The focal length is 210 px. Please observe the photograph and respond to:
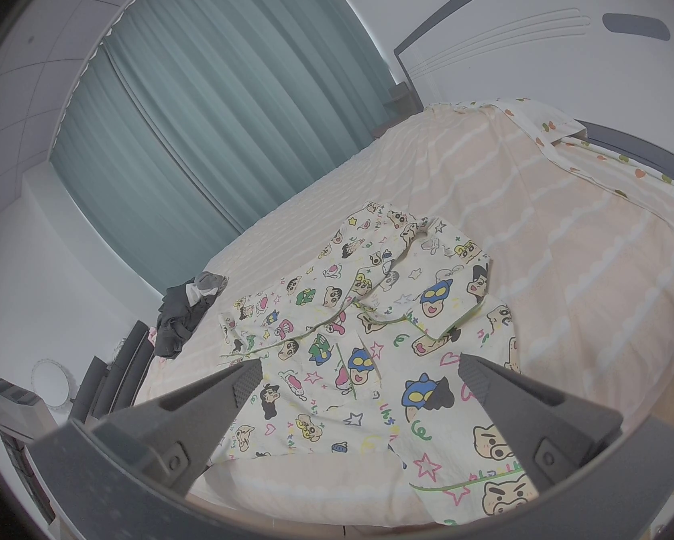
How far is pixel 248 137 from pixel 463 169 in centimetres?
158.7

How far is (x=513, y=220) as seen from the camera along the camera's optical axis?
0.243 m

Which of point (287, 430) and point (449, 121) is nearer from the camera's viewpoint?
point (287, 430)

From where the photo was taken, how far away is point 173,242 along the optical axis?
1844mm

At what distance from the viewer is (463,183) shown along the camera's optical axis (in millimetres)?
331

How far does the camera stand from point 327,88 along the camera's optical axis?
3.908 feet

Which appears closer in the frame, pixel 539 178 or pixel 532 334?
pixel 532 334

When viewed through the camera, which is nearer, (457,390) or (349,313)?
(457,390)

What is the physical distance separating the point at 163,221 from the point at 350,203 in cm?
204.2

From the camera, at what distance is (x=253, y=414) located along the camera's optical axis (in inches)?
12.20

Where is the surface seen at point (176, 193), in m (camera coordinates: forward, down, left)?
(1.549, -0.660, 1.462)

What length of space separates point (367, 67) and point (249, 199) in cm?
140.6

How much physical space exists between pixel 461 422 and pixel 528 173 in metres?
0.403

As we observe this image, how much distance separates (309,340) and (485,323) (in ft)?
0.896

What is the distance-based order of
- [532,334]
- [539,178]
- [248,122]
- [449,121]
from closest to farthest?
1. [532,334]
2. [539,178]
3. [449,121]
4. [248,122]

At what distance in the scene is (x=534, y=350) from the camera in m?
0.149

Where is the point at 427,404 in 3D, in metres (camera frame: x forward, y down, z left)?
(0.181, 0.139, -0.089)

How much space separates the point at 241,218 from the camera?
175.4 centimetres

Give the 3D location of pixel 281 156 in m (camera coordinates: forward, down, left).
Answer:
(1.460, -0.864, 0.441)

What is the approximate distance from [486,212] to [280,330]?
1.420ft

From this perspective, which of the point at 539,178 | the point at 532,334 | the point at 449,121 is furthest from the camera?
the point at 449,121

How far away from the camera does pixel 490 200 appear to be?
284 mm

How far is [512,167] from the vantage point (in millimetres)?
269
